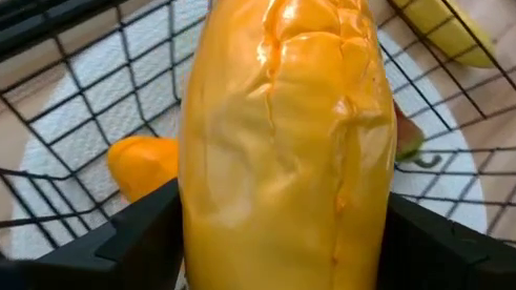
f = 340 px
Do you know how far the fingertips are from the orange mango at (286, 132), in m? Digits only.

0.046

